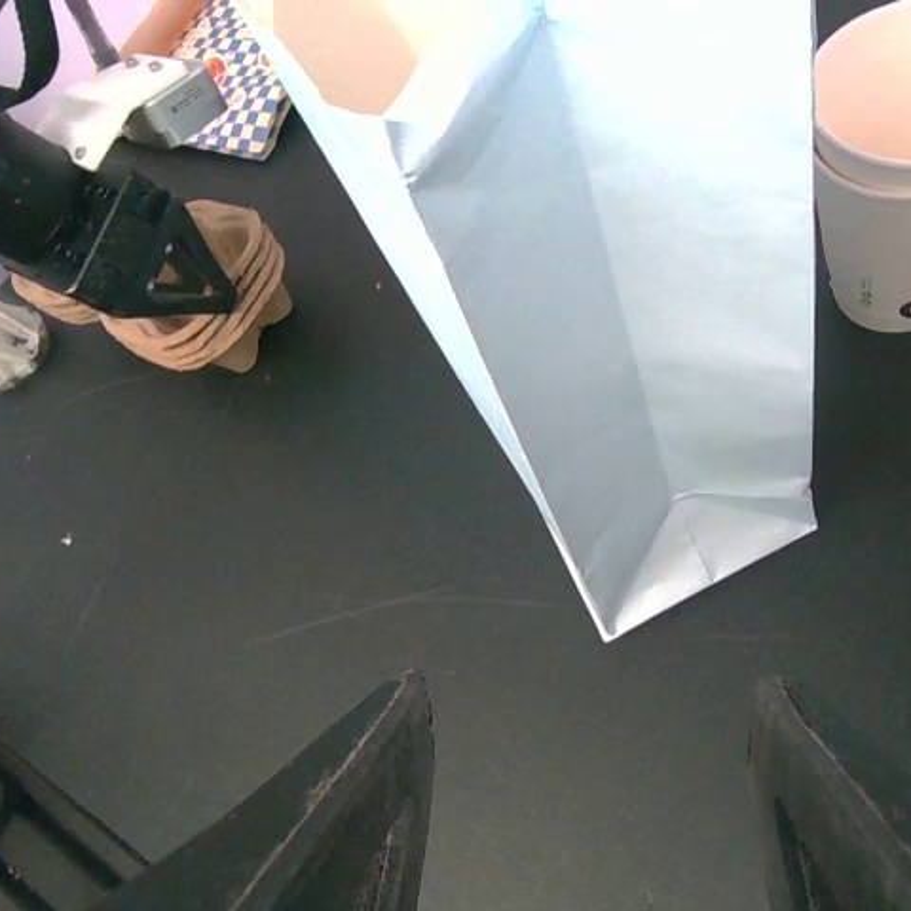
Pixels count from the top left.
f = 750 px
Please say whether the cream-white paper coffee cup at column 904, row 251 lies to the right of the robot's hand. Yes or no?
yes
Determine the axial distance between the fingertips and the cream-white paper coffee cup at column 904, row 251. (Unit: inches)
About 9.5 in.
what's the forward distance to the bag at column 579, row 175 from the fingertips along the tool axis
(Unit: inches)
3.9 in ahead.
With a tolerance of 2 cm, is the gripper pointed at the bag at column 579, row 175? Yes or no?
no
